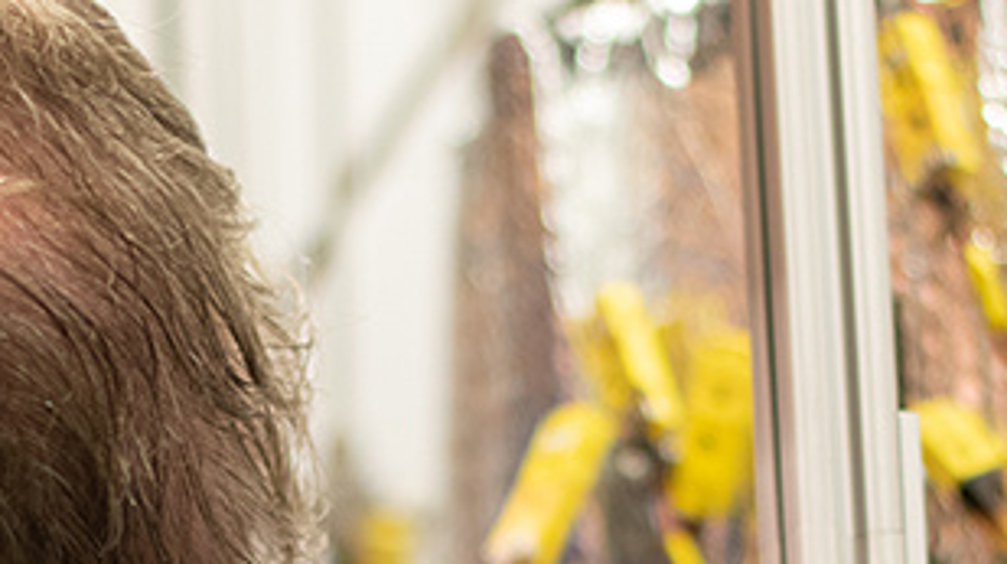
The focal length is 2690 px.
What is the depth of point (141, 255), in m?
0.51
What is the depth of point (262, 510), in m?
0.54
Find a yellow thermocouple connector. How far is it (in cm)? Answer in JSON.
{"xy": [715, 428], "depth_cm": 74.0}
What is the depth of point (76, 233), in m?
0.50
